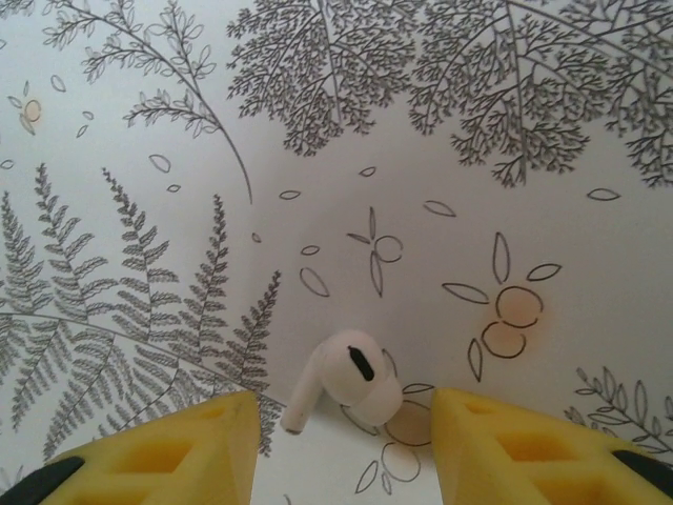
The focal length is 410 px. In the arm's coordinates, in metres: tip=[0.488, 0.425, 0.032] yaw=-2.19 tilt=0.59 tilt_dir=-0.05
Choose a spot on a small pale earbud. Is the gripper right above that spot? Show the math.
Small pale earbud: at (349, 367)
Where the gripper would land: (348, 405)
Offset right in the picture ≈ 0.001 m
Offset up in the picture ≈ 0.009 m
Picture right, in the arm's axes = (cos(yaw), sin(yaw)) = (cos(-2.19), sin(-2.19)) = (-0.580, -0.814)
Picture up, in the arm's axes = (-sin(yaw), cos(yaw)) = (0.814, -0.580)
Move = offset right * picture right + offset up * picture up = 0.001 * (-0.580, -0.814) + 0.009 * (0.814, -0.580) = (0.007, -0.006) m
Target = tip + move = (0.488, 0.425) + (0.007, -0.006) = (0.495, 0.419) m
Distance to move = sqrt(0.007^2 + (-0.006)^2) = 0.009 m
Lined up (within 0.02 m)? 0.009 < 0.02, so yes
